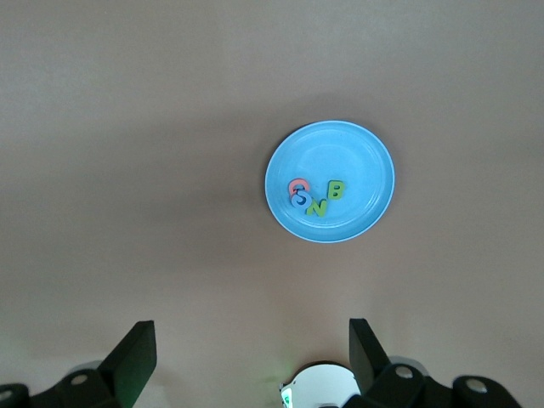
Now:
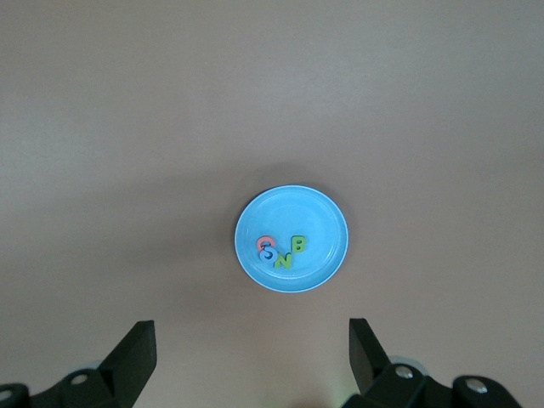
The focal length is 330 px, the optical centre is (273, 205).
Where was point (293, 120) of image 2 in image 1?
[343, 40]
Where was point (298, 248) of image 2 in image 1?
[335, 195]
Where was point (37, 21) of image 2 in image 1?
out of view
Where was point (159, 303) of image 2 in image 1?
[179, 246]
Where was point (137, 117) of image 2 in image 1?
[155, 29]
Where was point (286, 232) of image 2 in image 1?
[322, 175]
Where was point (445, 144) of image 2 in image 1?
[526, 78]
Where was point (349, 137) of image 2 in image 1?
[409, 64]
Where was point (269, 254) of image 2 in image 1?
[302, 199]
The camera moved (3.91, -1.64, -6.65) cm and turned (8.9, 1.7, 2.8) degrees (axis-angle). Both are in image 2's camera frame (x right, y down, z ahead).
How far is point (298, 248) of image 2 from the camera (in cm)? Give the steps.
In image 1: (335, 195)
Lens distortion: small
With the camera's turn undone = (335, 195) rotated by (-8.9, -1.7, -2.8) degrees = (326, 244)
Disparity in x = 326 - 298 = 28 px
Pixels from centre = 326 - 273 = 53 px
Depth = (focal length * move right - pixels from centre * move ahead) / disparity = (330 * 3.91 - 53 * (-6.65)) / 28 = (1290.3 - (-352.45)) / 28 = 1642.75 / 28 = 58.7 cm
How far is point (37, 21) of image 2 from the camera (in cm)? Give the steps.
In image 1: out of view, so can't triangulate
Estimated depth: about 50.6 cm
